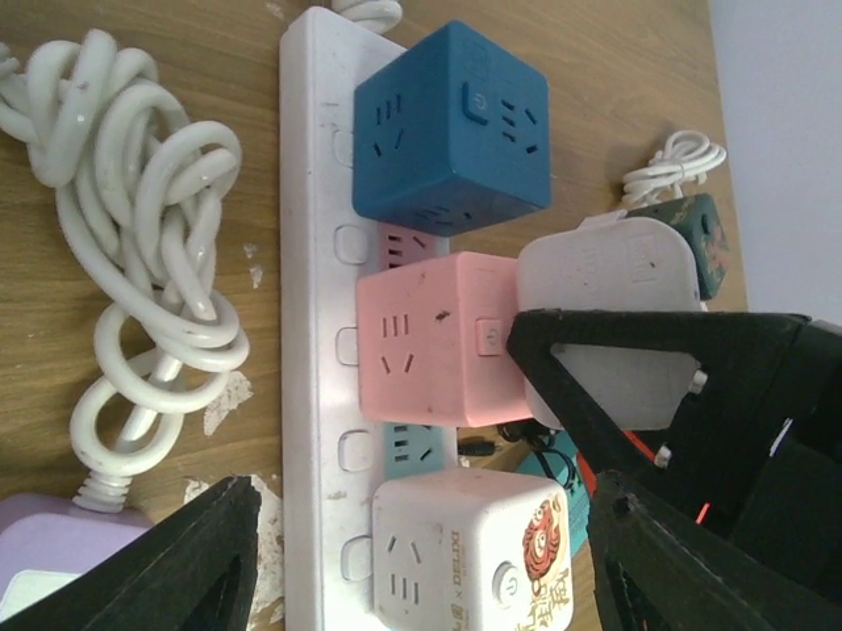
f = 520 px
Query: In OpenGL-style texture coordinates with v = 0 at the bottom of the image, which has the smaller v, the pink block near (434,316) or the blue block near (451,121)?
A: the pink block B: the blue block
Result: A
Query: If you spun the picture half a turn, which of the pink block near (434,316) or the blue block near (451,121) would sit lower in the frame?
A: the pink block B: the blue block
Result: B
